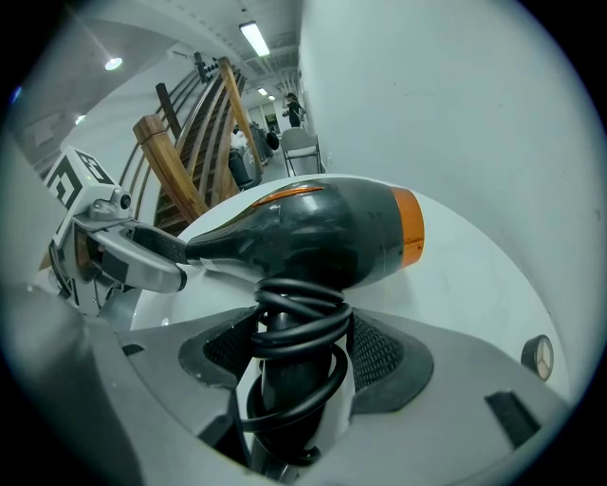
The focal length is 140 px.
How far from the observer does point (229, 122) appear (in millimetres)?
1815

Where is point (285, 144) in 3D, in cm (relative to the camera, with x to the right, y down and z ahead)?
(-22.8, -120.9, 163.2)

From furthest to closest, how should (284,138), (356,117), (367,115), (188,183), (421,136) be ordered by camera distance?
(284,138)
(188,183)
(356,117)
(367,115)
(421,136)

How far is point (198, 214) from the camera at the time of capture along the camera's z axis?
3.382 feet

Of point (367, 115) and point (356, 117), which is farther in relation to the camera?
point (356, 117)

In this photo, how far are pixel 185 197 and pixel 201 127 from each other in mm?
910

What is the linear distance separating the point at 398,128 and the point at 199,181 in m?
1.578

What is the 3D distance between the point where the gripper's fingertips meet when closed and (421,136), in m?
0.447

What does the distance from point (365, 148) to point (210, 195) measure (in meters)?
1.543

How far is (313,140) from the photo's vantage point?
1593 millimetres

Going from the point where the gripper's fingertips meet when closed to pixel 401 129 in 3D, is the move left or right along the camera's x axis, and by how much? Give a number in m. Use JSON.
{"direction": "right", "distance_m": 0.293}

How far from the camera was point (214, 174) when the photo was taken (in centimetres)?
148.0

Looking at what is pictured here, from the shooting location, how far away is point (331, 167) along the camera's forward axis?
154.0cm

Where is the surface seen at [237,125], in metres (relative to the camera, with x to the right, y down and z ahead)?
(-1.217, -2.122, 2.127)

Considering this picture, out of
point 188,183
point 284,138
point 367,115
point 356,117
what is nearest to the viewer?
point 367,115

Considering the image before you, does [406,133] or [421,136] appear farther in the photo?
[406,133]

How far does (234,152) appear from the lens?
188.1 cm

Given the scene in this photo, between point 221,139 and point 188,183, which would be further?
point 221,139

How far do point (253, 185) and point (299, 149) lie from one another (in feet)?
3.554

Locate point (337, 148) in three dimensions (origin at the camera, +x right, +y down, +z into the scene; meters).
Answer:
(0.298, -0.791, 1.110)

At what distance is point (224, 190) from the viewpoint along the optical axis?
5.540 feet

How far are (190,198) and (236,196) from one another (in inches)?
38.24

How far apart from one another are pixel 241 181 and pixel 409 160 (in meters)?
2.381

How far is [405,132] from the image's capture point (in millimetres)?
295

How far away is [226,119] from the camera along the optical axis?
5.606 ft

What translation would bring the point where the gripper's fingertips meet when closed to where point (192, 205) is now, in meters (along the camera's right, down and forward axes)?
(-0.872, -0.323, 0.853)
